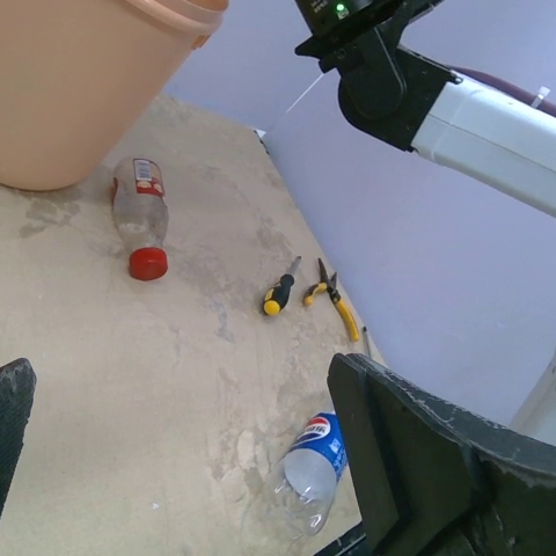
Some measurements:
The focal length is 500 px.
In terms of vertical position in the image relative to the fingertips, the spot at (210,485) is further down.
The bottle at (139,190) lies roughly 430 mm from the fingertips.
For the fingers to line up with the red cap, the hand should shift 65 mm left.
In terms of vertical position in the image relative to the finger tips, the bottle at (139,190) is further up.
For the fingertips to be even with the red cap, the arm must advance 284 mm.
